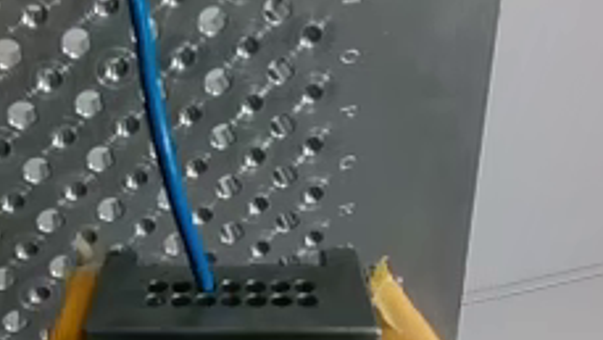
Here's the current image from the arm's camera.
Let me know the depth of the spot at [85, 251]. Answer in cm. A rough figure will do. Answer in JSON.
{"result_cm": 26}
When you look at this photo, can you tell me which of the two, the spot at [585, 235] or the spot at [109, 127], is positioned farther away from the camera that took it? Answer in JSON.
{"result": "spot at [585, 235]"}
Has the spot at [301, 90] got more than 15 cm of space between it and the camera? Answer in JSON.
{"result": true}
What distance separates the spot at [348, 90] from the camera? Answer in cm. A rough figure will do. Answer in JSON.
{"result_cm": 26}
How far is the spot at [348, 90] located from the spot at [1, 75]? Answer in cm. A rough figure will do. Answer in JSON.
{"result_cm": 11}
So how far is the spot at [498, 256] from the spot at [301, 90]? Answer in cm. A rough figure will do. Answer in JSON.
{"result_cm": 114}
